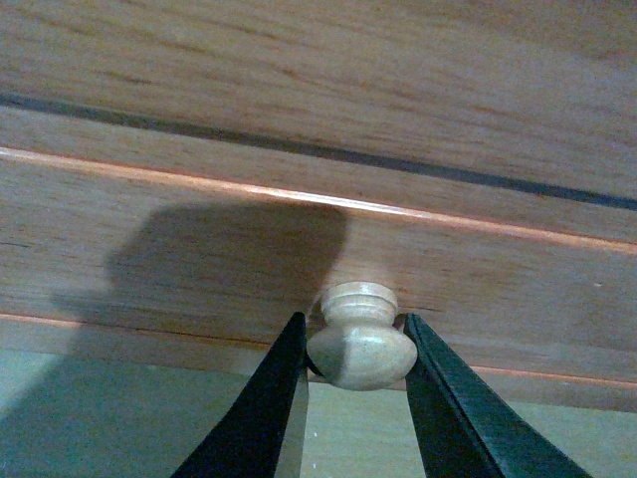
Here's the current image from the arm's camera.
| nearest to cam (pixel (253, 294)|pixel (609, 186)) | pixel (609, 186) |
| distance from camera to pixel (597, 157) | 6.1cm |
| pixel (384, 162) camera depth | 6.1cm |
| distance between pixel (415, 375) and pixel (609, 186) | 4.9cm |
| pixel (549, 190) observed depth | 6.5cm |
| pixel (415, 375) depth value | 8.3cm |
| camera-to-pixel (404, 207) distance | 6.9cm |
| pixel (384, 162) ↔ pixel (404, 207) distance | 1.1cm |
